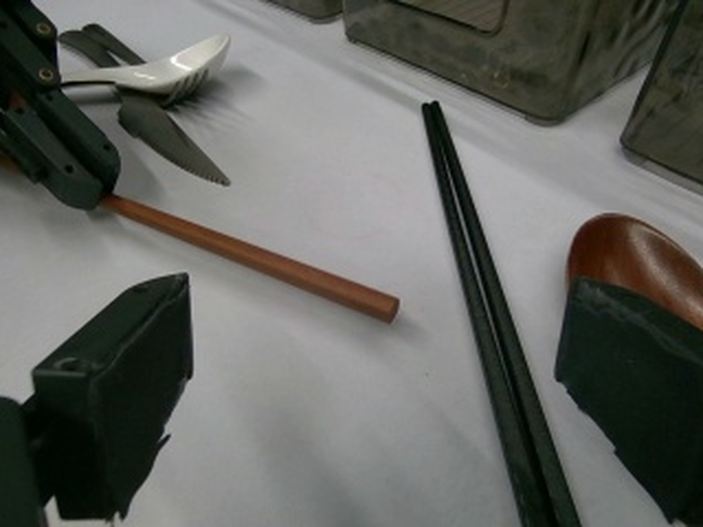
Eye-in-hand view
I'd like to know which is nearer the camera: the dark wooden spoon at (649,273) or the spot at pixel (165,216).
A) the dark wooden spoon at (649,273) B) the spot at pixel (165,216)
A) the dark wooden spoon at (649,273)
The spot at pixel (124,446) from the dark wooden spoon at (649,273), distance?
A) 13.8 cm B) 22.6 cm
A) 13.8 cm
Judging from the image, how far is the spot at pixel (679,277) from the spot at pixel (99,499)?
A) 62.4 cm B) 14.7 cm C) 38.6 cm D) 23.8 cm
B) 14.7 cm
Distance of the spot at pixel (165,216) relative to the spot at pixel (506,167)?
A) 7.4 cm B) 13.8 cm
B) 13.8 cm
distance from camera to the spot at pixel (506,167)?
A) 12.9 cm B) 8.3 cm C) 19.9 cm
C) 19.9 cm
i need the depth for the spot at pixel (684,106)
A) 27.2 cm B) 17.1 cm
B) 17.1 cm
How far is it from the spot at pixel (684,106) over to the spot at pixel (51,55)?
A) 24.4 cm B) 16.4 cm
A) 24.4 cm
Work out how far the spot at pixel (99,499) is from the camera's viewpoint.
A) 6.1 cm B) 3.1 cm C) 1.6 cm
A) 6.1 cm
